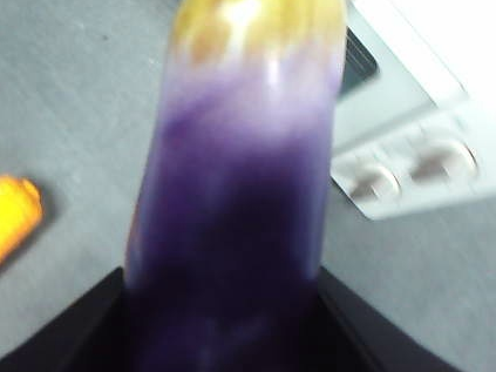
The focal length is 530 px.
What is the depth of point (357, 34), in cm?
32.4
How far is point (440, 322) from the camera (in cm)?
47.4
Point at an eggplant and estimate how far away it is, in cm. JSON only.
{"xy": [222, 262], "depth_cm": 8.8}
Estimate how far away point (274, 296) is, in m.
0.089
